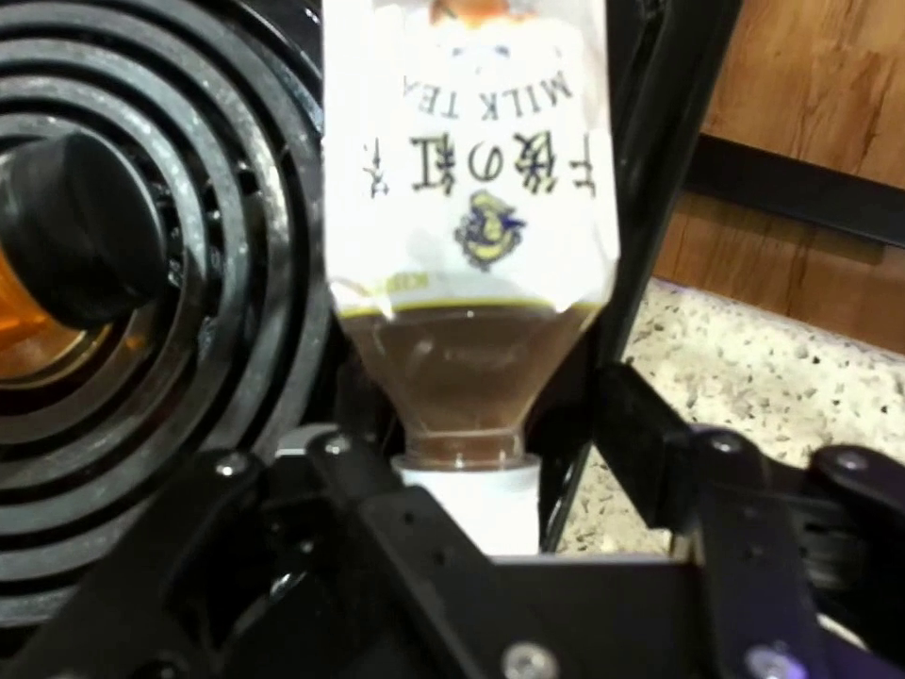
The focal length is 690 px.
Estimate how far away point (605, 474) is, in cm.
22.7
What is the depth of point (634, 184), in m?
0.181
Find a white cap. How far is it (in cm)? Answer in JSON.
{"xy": [487, 498], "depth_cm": 14.0}
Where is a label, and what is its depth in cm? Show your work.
Position in the image: (470, 180)
Edges: (324, 159), (611, 156)
Size in the image = sqrt((611 - 324)^2 + (159 - 156)^2) = 287 px
Real size: about 5.7 cm
Depth = focal length * real size / size in the image = 690 * 5.7 / 287 = 13.7 cm
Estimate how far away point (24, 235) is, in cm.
13.3
